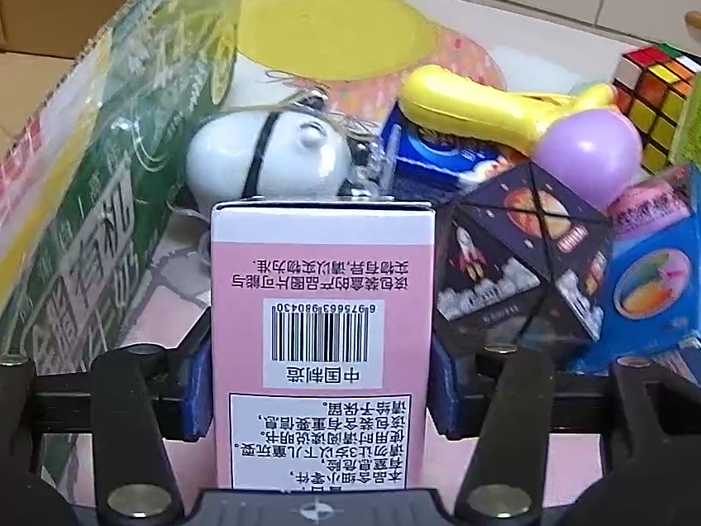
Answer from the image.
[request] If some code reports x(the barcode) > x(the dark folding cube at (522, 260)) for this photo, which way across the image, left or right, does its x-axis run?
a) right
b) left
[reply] b
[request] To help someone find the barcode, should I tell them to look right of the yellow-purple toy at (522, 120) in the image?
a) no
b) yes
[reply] a
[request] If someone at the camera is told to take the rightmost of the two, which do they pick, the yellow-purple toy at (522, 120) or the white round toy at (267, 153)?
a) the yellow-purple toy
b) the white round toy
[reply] a
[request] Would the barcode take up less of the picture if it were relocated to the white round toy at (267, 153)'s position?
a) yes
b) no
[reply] a
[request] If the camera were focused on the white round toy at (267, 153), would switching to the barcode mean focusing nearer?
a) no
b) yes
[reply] b
